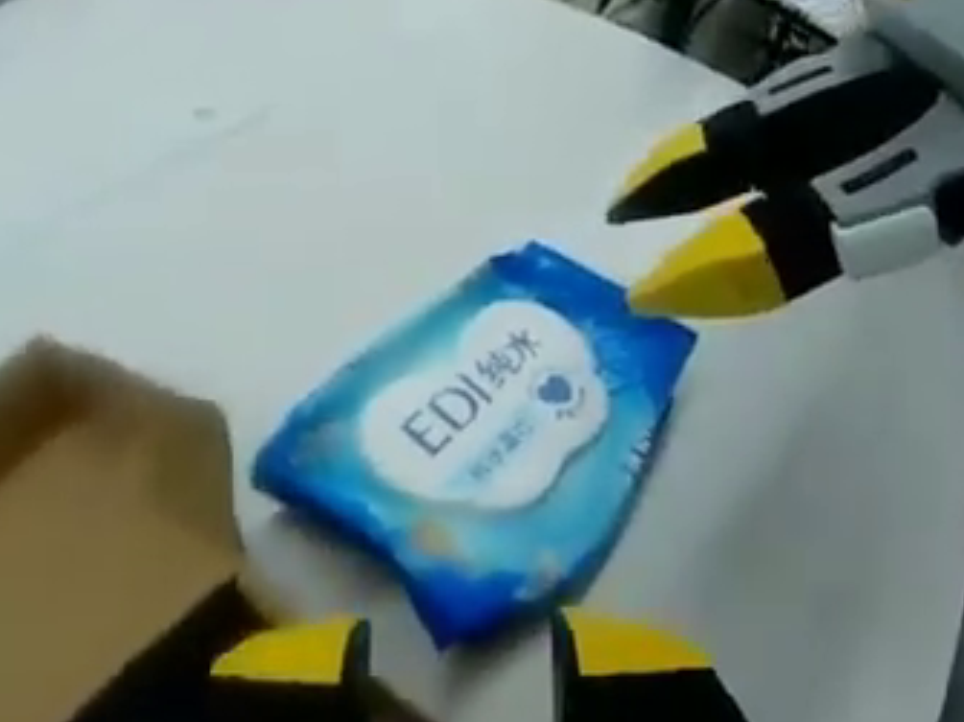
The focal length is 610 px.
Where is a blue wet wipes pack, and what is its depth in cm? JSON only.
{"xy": [482, 441], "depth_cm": 22.5}
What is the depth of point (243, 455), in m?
0.247
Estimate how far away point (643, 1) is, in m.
1.934
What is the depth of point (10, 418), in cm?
20.4
